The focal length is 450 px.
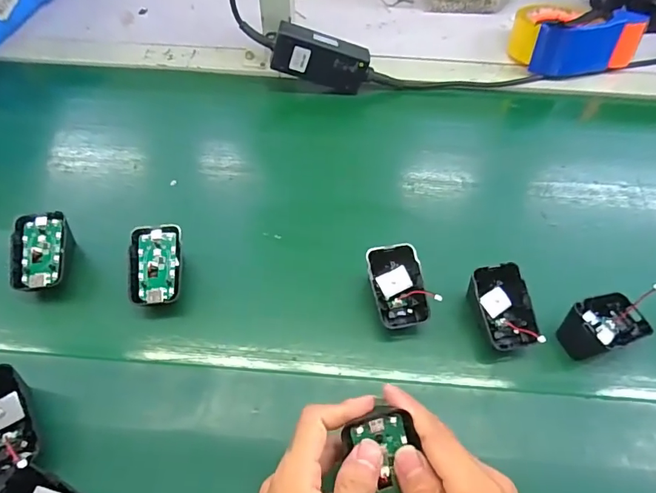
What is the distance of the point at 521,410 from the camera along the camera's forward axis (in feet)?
1.144

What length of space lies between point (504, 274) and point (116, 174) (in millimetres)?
412

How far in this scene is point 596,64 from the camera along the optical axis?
600mm

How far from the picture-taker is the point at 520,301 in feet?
1.247

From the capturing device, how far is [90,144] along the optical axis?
52.0cm

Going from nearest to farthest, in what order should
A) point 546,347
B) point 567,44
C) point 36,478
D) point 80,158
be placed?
point 36,478 → point 546,347 → point 80,158 → point 567,44

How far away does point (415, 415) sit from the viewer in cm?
26.7

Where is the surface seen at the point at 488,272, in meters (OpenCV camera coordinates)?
(0.135, 0.022, 0.379)

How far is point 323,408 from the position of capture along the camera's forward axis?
0.870ft

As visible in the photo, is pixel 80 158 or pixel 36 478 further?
pixel 80 158

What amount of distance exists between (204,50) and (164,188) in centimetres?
24.9

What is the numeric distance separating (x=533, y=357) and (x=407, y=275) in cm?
12.5

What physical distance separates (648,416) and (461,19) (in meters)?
0.603

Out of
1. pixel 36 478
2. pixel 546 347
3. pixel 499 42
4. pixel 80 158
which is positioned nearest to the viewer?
pixel 36 478

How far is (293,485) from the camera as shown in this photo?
239mm

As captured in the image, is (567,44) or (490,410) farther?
(567,44)

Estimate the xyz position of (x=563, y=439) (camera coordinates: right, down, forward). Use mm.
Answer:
(178, 146, 341)

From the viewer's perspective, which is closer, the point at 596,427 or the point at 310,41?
the point at 596,427

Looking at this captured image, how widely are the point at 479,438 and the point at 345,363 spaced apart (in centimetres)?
11.4

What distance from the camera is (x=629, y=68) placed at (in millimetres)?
610

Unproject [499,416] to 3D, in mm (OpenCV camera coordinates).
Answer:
(131, 130, 343)

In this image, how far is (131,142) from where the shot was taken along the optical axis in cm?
53.4

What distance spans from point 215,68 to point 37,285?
365mm
